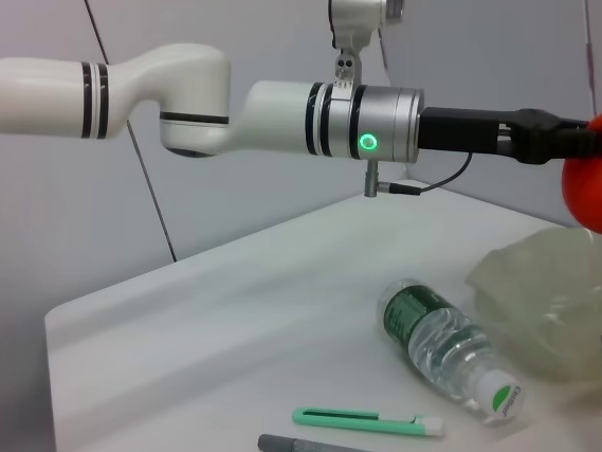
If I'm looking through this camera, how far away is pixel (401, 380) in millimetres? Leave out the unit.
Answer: 555
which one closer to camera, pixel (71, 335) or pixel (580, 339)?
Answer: pixel (580, 339)
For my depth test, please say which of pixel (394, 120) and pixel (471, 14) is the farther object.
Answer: pixel (471, 14)
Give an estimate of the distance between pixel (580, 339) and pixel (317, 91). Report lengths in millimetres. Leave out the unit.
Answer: 305
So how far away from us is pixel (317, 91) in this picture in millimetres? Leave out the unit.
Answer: 503
